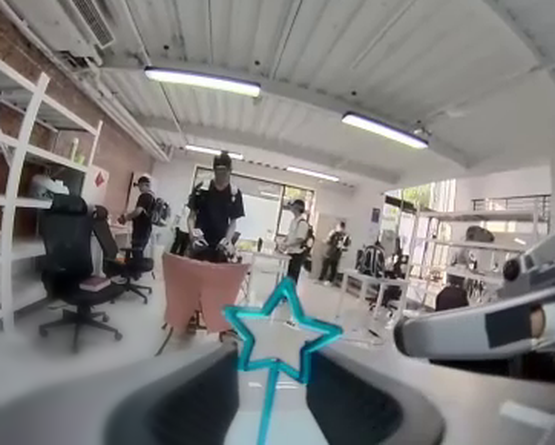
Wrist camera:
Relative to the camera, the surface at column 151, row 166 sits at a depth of 4.89 m.
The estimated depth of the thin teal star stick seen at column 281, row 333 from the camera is 2.47 m.
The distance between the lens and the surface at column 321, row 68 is 2.18 m.
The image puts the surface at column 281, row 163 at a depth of 4.65 m.
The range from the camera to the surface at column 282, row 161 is 4.65 m.
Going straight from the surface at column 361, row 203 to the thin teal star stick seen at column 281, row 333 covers 3.63 m.
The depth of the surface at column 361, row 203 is 5.08 m.
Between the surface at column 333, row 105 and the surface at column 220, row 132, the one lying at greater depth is the surface at column 220, row 132.
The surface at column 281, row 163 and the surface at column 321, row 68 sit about 2.53 m from each other.
